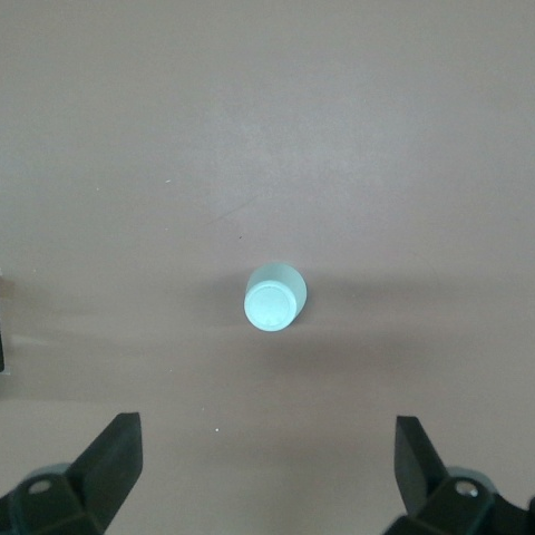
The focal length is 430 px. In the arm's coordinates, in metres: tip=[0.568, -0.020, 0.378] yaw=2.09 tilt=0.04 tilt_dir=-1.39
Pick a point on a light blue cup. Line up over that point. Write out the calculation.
Light blue cup: pixel (274, 300)
Spot straight below the gripper: (299, 290)
Offset right in the image ≈ -0.025 m
Offset up in the image ≈ -0.004 m
Image right, in the arm's axes = (cos(yaw), sin(yaw)) = (cos(2.09), sin(2.09)) = (-0.496, 0.868)
Image up, in the arm's axes = (-sin(yaw), cos(yaw)) = (-0.868, -0.496)
Move = offset right × image right + offset up × image up = -0.025 × (-0.496, 0.868) + (-0.004) × (-0.868, -0.496) = (0.016, -0.020) m
Target = tip + move = (0.568, -0.020) + (0.016, -0.020) = (0.584, -0.040) m
Distance to move = √(0.016² + (-0.020)²) = 0.026 m
Lined up before moving (within 0.02 m)? 0.026 ≥ 0.02, so no
